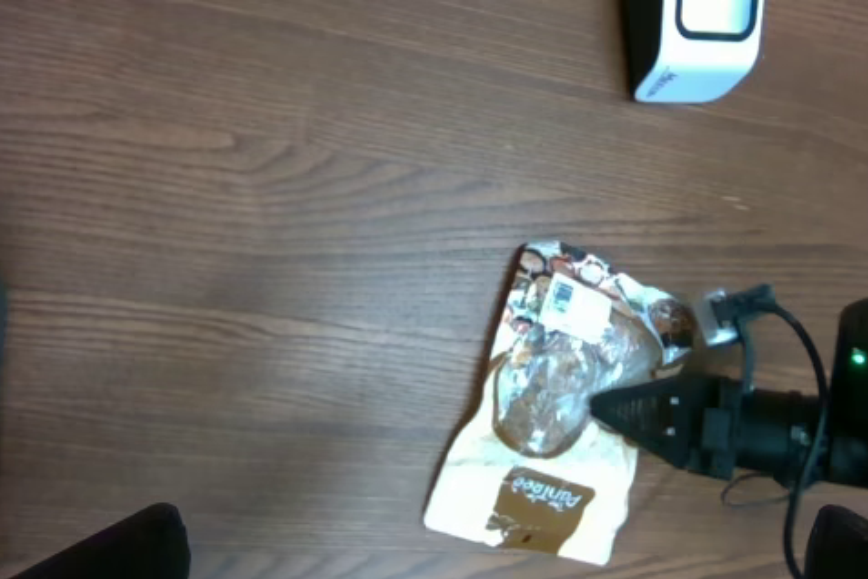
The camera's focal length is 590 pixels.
Q: The packet @ (530,492): left or right of the hand?
A: Right.
Q: Tool tip moves 25 inches along its heading. Still short of the packet @ (530,492) afterwards? Reply YES or NO.
A: NO.
